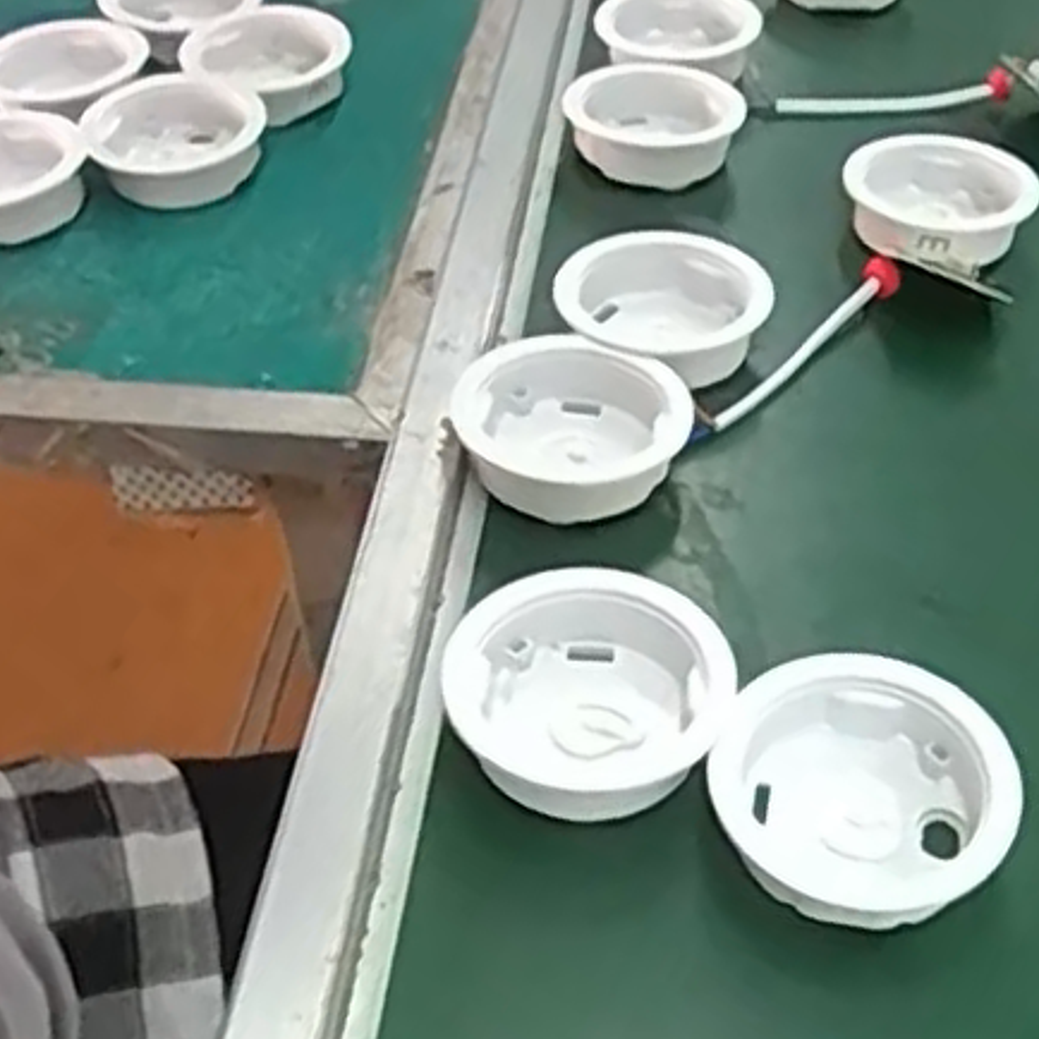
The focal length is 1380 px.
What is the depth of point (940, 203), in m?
0.528
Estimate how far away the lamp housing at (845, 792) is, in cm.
34.0
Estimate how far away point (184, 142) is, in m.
0.559
